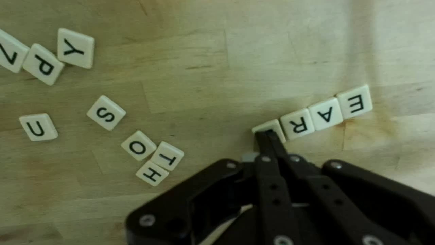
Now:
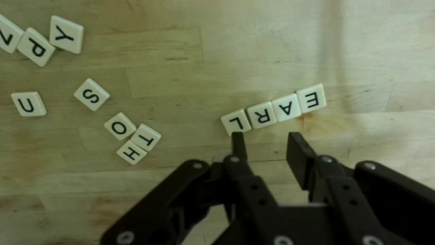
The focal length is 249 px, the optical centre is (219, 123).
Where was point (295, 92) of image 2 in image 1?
[336, 96]
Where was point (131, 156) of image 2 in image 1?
[152, 177]
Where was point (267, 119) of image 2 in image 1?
[303, 128]
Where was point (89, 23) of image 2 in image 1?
[100, 33]
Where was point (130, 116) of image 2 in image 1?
[149, 134]
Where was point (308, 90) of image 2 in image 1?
[351, 92]
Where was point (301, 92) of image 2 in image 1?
[343, 95]
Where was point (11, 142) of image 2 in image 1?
[22, 169]
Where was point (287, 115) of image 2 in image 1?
[326, 122]
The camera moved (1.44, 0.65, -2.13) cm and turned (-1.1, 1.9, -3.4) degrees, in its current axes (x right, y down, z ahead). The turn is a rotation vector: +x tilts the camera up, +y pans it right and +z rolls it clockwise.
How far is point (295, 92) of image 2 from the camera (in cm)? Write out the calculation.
Match in image 1: (336, 96)
Lens distortion: small
Without the rotation = (336, 96) rotated by (1.1, -1.9, 3.4) degrees = (328, 98)
Disparity in x = 328 - 295 = 33 px
Pixels from centre = 328 - 219 = 109 px
Depth = (focal length * move right - pixels from centre * move ahead) / disparity = (249 * 1.44 - 109 * (-2.13)) / 33 = (358.56 - (-232.17)) / 33 = 590.73 / 33 = 17.9 cm
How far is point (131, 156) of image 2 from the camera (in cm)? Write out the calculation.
Match in image 1: (152, 177)
Lens distortion: small
Without the rotation = (152, 177) rotated by (1.1, -1.9, 3.4) degrees = (140, 168)
Disparity in y = 168 - 156 = 12 px
Pixels from centre = 168 - 123 = 45 px
Depth = (focal length * move down - pixels from centre * move ahead) / disparity = (249 * 0.65 - 45 * (-2.13)) / 12 = (161.85 - (-95.85)) / 12 = 257.7 / 12 = 21.5 cm
